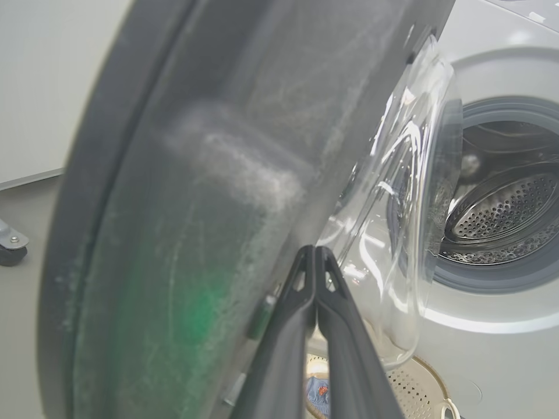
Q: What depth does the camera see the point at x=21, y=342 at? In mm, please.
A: 499 mm.
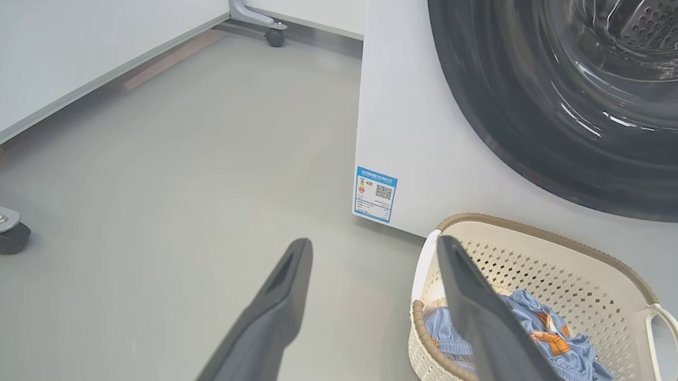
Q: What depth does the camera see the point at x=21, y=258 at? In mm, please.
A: 489 mm.
